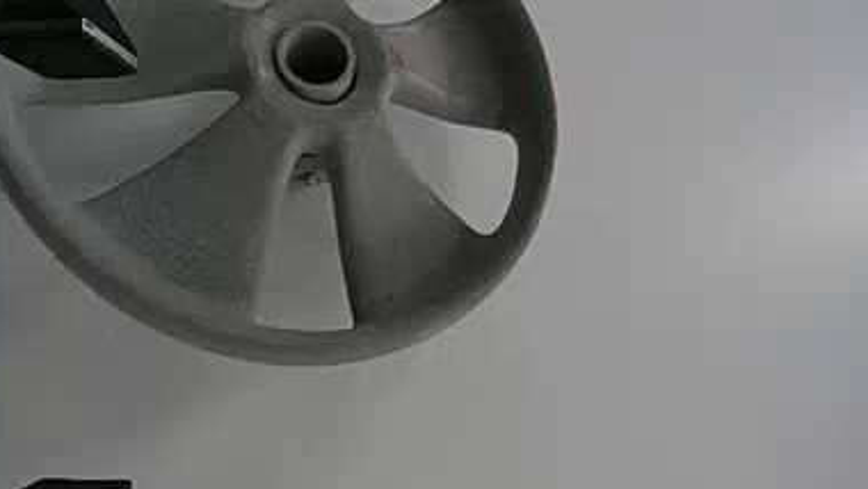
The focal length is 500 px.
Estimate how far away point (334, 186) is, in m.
0.244
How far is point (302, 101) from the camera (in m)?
0.229
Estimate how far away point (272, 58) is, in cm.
22.9
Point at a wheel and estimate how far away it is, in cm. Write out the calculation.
Position in the image: (161, 238)
Edge pixels: (5, 182), (549, 182)
Size in the image = 549 − 5 = 544 px
Actual size ≈ 25.4 cm
Distance = focal length × actual size / size in the image = 500 × 25.4 / 544 = 23.3 cm
